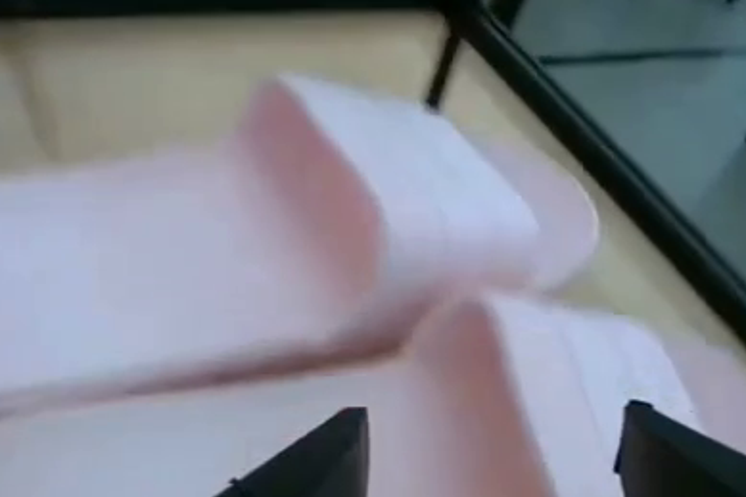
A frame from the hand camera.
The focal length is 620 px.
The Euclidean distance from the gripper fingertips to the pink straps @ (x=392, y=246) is 7.8 cm.
